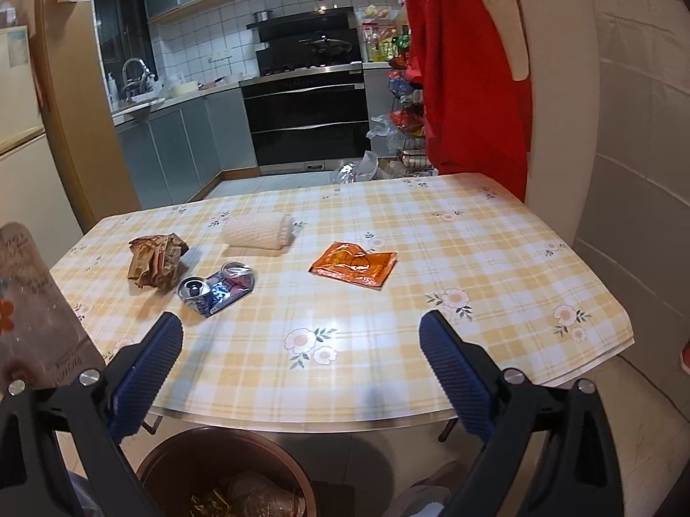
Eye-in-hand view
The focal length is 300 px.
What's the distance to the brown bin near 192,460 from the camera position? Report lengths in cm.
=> I'd say 34.6 cm.
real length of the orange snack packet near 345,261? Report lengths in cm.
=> Around 11.3 cm, longest side.
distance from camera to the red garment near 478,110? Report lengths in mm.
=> The depth is 581 mm.
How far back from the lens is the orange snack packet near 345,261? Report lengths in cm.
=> 46.1 cm or so.
